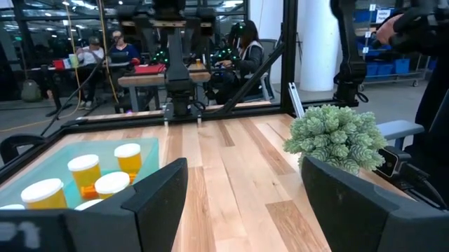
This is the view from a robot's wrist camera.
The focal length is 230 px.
How far should the hand move laterally to line up with the white cap at 43,189?
Answer: left: 26.1 cm
Where does the white cap at 43,189 lie vertically with respect to the gripper's line of approach, according to the wrist camera?
Answer: down: 12.7 cm
What forward distance along the approach axis separates the fingertips from the white cap at 43,189?
Answer: 16.3 cm
